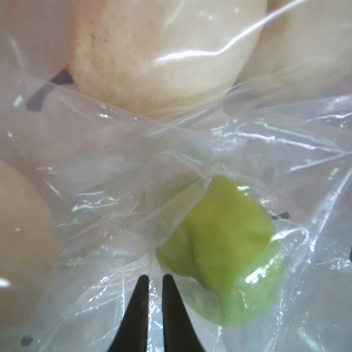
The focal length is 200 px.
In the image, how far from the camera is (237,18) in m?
0.07

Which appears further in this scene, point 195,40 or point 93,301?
point 93,301

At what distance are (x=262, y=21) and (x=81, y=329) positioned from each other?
18.0cm

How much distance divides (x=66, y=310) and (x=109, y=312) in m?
0.03

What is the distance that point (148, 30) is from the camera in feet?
0.19

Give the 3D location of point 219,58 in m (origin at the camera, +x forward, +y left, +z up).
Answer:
(0.074, -0.016, 0.040)

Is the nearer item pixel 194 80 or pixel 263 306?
pixel 194 80

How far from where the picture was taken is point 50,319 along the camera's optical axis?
11.1 centimetres

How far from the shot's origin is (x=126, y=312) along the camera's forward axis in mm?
70

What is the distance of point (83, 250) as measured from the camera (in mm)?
115

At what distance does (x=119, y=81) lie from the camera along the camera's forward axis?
2.72 inches

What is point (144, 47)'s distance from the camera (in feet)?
0.20

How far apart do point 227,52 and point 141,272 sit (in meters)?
0.13

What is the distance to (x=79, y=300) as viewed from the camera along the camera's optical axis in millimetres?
118

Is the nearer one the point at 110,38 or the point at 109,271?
the point at 110,38

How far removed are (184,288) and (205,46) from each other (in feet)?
0.35

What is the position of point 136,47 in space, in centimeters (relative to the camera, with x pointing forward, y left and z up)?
(6.2, 1.3, 3.9)
